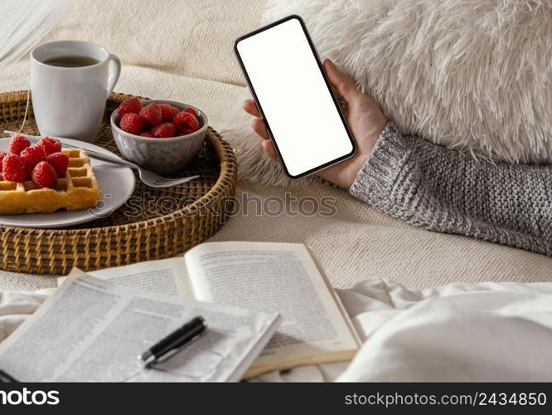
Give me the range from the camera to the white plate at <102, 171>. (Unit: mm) 1185 mm
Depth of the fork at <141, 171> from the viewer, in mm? 1181 mm
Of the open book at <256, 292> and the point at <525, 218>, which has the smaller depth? the open book at <256, 292>
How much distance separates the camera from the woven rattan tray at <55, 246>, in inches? 41.3 in
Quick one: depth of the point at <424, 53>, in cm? 117.6 cm
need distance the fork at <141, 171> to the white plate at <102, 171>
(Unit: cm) 4.1 cm
